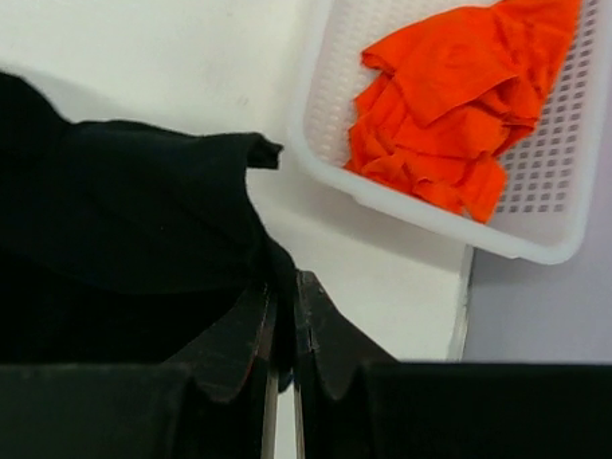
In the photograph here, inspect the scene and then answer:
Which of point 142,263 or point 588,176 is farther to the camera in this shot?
point 588,176

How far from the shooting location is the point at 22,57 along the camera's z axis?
0.371 m

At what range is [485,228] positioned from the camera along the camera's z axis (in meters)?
0.392

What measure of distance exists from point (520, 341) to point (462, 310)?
60mm

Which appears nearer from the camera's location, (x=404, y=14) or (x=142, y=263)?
(x=142, y=263)

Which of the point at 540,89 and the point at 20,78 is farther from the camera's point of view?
the point at 540,89

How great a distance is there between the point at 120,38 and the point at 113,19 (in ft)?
0.051

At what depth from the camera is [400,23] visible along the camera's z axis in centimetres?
49.5

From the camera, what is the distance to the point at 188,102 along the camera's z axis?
16.45 inches

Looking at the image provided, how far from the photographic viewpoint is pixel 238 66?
0.436 metres

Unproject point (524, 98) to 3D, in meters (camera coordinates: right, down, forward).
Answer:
(0.188, -0.113, 0.457)

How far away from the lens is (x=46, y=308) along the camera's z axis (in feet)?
1.163

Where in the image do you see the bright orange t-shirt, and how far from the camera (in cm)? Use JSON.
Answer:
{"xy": [465, 99], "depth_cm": 43.6}

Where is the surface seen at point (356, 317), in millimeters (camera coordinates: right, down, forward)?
(43, 76, 463)

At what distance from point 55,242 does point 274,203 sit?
0.171m

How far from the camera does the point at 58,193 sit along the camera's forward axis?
348 millimetres

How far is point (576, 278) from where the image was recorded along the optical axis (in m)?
0.461

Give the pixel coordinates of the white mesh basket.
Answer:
[332, 114]

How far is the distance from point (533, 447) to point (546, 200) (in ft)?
1.527
